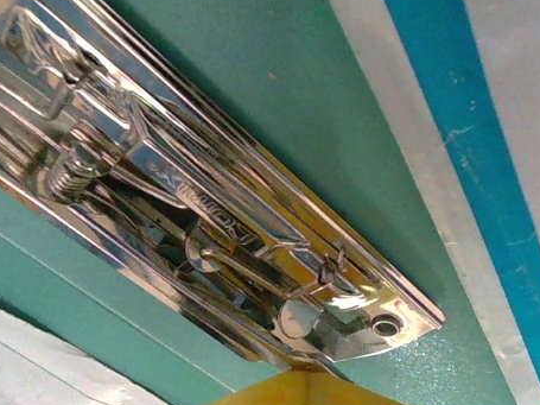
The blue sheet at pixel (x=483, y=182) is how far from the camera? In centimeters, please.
6.7 centimeters

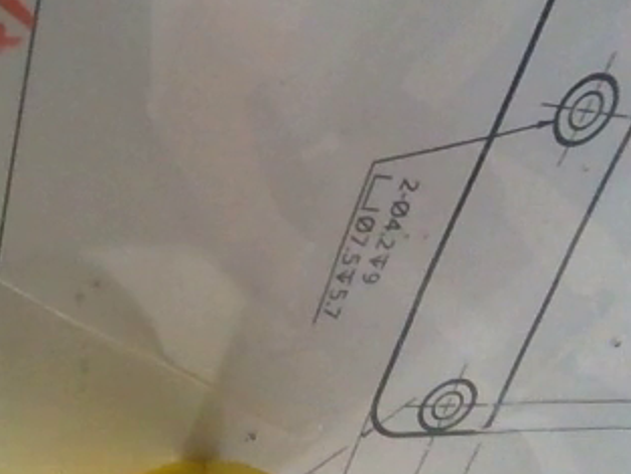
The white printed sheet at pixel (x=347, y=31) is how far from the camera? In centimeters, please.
8.5 centimeters

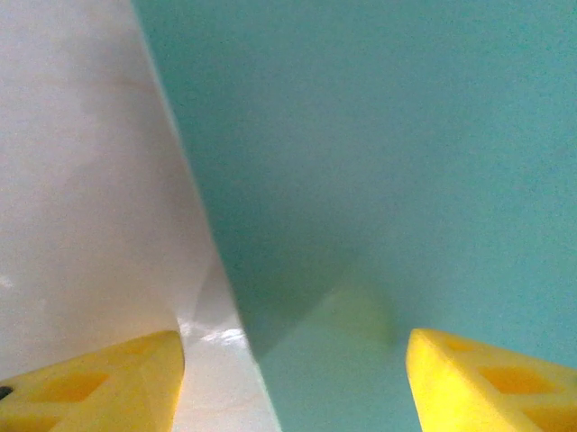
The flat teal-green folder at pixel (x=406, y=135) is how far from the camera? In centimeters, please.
9.6 centimeters

